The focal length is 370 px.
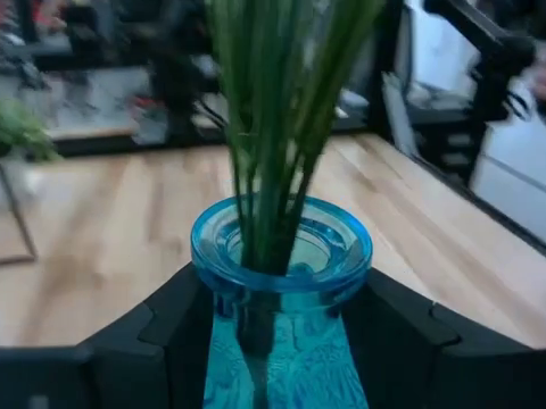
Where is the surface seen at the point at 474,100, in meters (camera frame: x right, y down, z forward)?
(0.402, -0.208, 0.770)

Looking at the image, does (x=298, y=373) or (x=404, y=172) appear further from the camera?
(x=404, y=172)

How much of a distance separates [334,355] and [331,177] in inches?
20.01

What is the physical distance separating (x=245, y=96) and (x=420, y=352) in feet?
0.193

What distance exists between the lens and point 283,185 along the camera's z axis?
8.4cm

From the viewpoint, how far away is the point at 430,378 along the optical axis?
0.063 meters

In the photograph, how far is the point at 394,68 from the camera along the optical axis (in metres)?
0.676

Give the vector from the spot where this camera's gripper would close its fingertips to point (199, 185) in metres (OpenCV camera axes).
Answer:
(-0.114, -0.049, 0.445)

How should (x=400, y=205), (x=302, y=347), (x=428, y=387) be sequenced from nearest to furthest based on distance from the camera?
(x=428, y=387) → (x=302, y=347) → (x=400, y=205)

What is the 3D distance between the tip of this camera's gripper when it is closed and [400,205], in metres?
0.438

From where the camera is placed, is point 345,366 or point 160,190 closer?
point 345,366

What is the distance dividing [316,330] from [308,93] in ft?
0.170

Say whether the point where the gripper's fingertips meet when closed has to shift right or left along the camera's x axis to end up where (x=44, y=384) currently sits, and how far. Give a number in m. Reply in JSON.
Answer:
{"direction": "left", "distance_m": 0.023}

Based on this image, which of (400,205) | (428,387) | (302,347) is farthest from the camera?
(400,205)

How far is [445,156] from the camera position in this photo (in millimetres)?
832

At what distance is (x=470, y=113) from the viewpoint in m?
0.795

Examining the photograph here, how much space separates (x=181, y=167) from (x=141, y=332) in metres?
0.571

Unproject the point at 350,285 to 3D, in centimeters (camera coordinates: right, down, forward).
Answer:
(1.7, 1.8, 8.1)

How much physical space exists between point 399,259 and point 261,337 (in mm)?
357

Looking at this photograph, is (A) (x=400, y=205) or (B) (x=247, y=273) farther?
(A) (x=400, y=205)

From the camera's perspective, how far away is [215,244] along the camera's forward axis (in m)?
0.089

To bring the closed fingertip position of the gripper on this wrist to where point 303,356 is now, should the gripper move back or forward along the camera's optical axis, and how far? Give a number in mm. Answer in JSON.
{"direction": "back", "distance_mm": 22}

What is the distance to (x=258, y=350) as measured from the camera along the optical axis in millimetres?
85

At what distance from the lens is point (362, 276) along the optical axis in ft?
0.272

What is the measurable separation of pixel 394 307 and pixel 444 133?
81.6 centimetres

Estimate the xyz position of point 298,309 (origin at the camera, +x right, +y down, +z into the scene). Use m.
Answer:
(0.005, 0.022, 0.079)

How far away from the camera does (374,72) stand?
0.696 meters
